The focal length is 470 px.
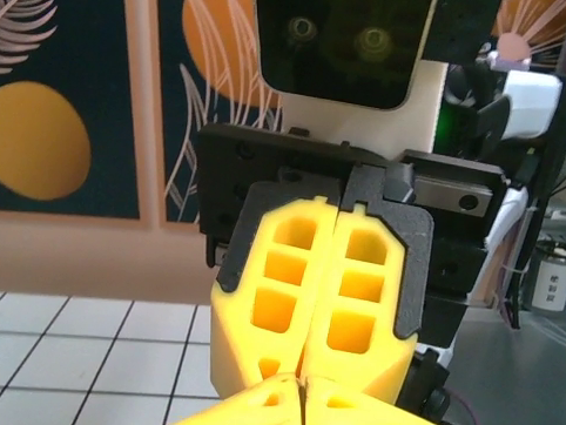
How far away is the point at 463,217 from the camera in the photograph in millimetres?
154

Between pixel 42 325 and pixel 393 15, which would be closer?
pixel 393 15

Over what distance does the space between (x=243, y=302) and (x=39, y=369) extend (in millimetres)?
590

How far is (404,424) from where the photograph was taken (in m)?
0.070

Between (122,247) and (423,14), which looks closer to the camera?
(423,14)

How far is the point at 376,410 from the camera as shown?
75mm

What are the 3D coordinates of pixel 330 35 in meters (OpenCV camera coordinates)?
(0.012, -0.046, 0.122)

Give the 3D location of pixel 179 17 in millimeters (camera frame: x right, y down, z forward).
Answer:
(-139, -262, 636)

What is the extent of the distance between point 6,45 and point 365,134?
2.220 feet

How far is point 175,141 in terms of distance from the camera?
704 millimetres

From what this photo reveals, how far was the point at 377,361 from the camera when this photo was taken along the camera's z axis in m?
0.101

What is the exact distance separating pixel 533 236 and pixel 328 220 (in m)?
0.686

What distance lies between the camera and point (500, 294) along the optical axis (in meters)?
0.767

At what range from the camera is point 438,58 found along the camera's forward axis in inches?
4.84

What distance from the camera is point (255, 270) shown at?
115 millimetres

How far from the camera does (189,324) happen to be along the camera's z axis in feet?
2.273

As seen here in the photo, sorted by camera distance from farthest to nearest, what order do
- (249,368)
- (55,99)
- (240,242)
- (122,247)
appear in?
(122,247) > (55,99) > (240,242) > (249,368)

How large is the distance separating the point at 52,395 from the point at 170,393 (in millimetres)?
139

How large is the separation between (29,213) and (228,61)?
1.327 ft

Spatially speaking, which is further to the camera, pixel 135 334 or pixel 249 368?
pixel 135 334

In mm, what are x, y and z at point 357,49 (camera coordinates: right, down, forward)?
(20, -43, 124)

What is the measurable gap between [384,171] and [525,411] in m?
0.578

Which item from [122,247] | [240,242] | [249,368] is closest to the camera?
[249,368]
